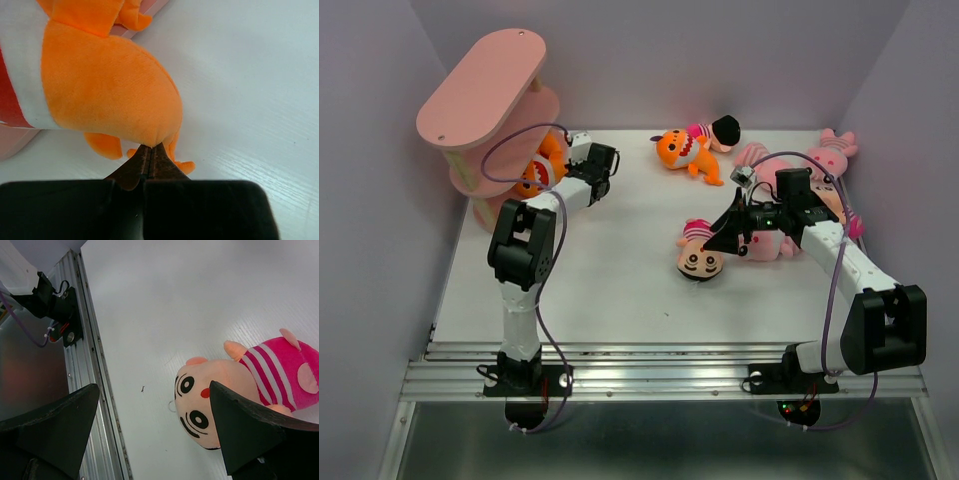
Give me the depth of the spot at pixel (192,74). A rough figure will do. Don't use digits. twenty-one centimetres
How far is the spot at pixel (184,131) to the pink shelf board at (12,140)? A rough figure will do. Don't use digits. nineteen centimetres
How far is the spot at pixel (31,23) located from the spot at pixel (300,149)? A rough figure will do. Don't use digits. twenty-four centimetres
Could you tell me how far apart the spot at pixel (136,92) and the spot at pixel (177,22) really are? A rough figure will do. Don't use digits. fourteen centimetres
how far is the spot at pixel (192,74) from the spot at pixel (208,86) in real life
A rough figure will do. Don't use digits. two centimetres
Need the closer of the spot at pixel (31,23) and the pink shelf board at (12,140) to the camera. the spot at pixel (31,23)
